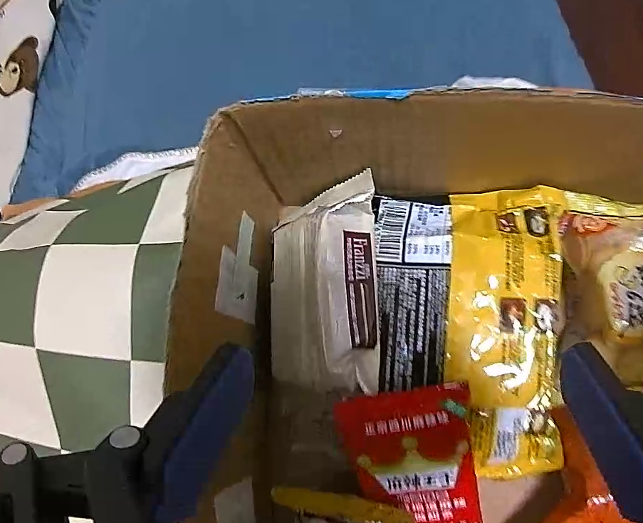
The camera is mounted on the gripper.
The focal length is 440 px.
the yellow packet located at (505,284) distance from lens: 19.6 cm
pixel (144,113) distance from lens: 73.0 cm
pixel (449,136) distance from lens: 18.4 cm
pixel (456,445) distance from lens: 17.4 cm
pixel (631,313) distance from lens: 17.6 cm
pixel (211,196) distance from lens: 17.8 cm
